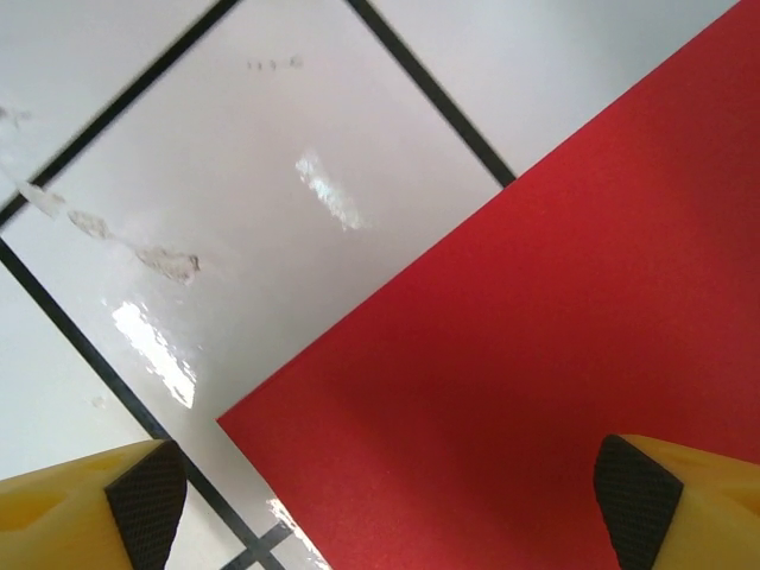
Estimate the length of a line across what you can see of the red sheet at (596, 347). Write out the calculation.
Real size ~ 6.6 cm
Edge pixels: (485, 207), (670, 440)
Size in the image = sqrt((670 - 485)**2 + (440 - 207)**2) = 298 px
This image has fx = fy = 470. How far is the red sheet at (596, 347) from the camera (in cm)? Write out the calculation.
Distance from the camera = focal length * real size / size in the image = 470 * 6.6 / 298 = 10.4 cm
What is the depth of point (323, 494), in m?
0.110
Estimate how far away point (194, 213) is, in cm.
10.7
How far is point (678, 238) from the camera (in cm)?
10.0
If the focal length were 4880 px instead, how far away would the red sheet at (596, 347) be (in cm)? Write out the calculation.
Distance from the camera = focal length * real size / size in the image = 4880 * 6.6 / 298 = 108.1 cm
